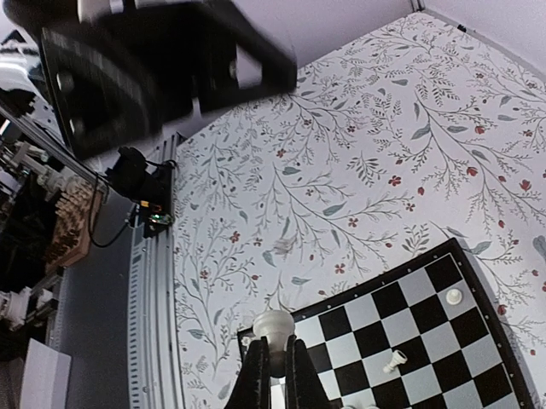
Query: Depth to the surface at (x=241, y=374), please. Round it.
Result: It's roughly 7 cm from the lens.
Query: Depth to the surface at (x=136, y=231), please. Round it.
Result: It's roughly 60 cm from the lens.
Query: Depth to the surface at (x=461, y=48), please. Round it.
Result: It's roughly 42 cm from the lens.
